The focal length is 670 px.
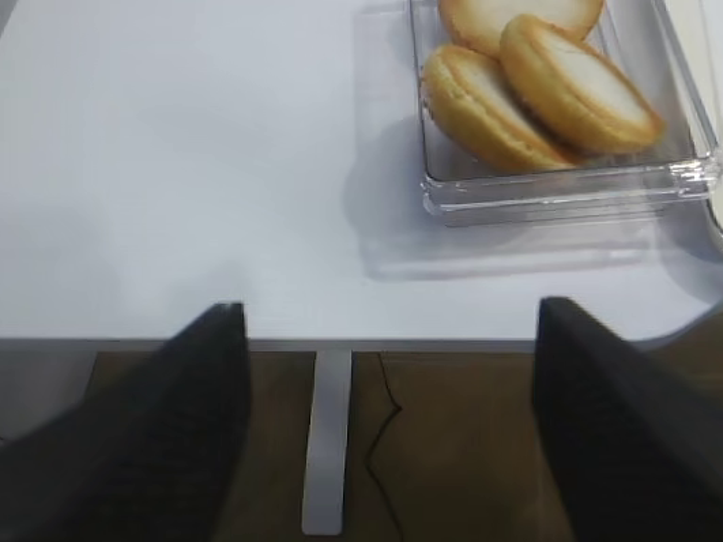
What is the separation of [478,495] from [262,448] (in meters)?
0.382

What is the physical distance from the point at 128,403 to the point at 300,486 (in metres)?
1.149

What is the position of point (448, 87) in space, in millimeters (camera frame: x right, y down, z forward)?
(39, -82, 294)

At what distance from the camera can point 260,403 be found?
4.121 feet

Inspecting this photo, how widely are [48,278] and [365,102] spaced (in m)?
0.201

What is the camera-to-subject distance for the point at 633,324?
0.315 m

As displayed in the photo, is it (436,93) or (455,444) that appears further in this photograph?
(455,444)

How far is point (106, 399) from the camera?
8.6 centimetres

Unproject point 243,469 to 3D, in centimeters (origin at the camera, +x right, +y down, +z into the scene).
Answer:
(-20.5, 34.3, 120.5)

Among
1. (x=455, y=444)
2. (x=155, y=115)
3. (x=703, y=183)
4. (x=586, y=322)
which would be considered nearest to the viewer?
(x=586, y=322)

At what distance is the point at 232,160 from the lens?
0.388m

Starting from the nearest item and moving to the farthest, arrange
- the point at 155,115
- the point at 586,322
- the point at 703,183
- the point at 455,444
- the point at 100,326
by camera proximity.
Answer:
the point at 586,322 < the point at 703,183 < the point at 100,326 < the point at 155,115 < the point at 455,444

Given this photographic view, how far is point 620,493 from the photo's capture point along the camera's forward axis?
0.280ft

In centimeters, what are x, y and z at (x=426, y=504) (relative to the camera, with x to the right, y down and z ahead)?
(10.8, 38.2, 113.2)

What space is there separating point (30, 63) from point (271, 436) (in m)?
0.891

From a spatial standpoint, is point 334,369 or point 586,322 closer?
point 586,322

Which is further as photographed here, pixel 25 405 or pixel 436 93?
pixel 25 405

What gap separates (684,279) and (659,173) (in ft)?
0.197

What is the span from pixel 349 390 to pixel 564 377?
1134 millimetres

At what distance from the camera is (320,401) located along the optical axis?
1218 mm

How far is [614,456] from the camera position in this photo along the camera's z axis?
8.7 centimetres

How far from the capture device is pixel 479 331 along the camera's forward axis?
1.055 ft

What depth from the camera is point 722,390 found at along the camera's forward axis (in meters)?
1.175
